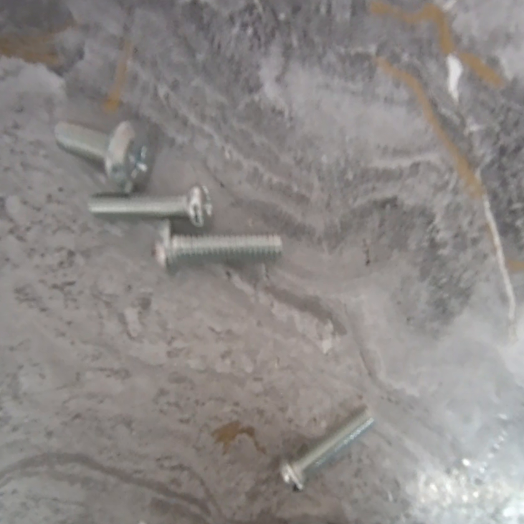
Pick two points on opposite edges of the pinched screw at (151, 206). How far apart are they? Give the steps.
True size ≈ 2.3 cm
Edges: (88, 206), (211, 206)
Apparent size = 211 - 88 = 123 px
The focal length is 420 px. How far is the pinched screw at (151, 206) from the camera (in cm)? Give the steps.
Depth = focal length * true size / apparent size = 420 * 2.3 / 123 = 7.9 cm
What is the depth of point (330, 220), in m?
0.082
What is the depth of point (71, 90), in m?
0.077
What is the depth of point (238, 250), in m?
0.080
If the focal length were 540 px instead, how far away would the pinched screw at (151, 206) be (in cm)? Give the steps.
Depth = focal length * true size / apparent size = 540 * 2.3 / 123 = 10.1 cm
